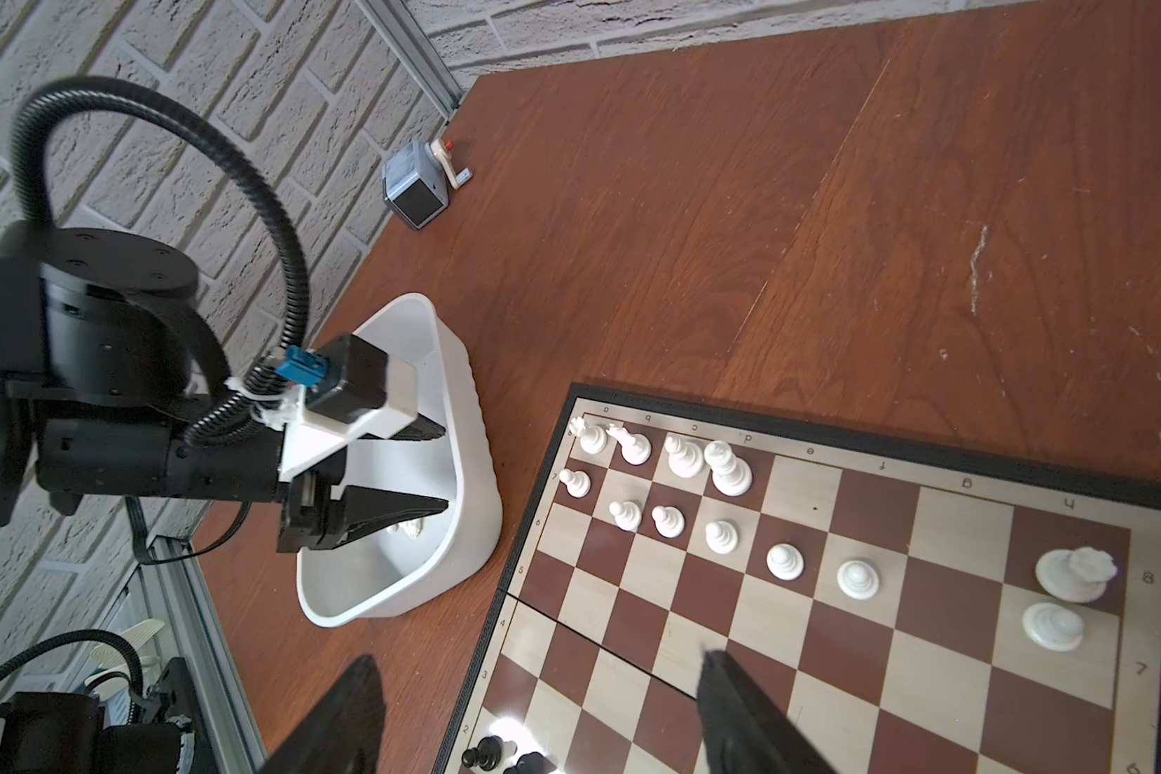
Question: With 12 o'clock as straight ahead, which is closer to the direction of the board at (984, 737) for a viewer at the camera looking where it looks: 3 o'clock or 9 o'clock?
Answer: 3 o'clock

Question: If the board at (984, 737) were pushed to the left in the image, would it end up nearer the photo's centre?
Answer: yes

